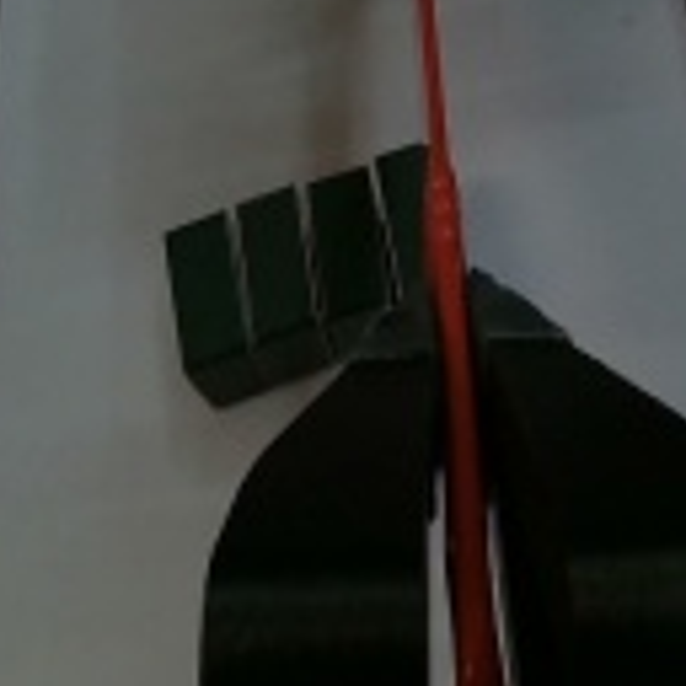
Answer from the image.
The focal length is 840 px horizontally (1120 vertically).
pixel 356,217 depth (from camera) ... 0.272m
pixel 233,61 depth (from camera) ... 0.343m
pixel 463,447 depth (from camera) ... 0.111m
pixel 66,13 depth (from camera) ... 0.362m
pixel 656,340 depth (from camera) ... 0.289m
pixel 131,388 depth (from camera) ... 0.312m
